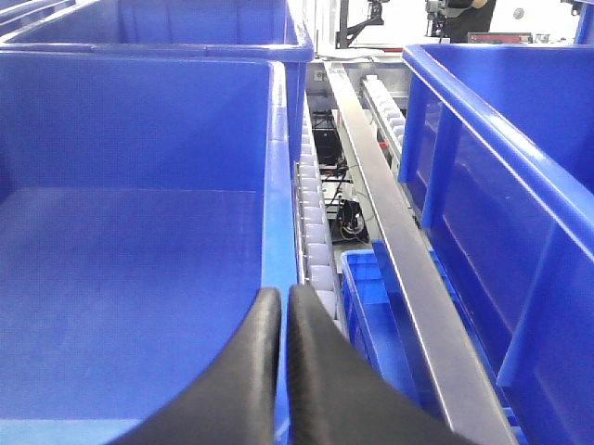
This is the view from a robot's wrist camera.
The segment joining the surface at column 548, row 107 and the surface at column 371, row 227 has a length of 26.2 centimetres.
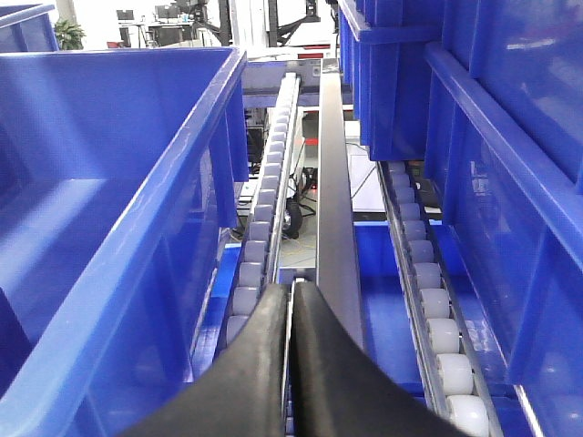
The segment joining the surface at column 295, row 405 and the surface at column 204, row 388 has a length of 2.0 centimetres.
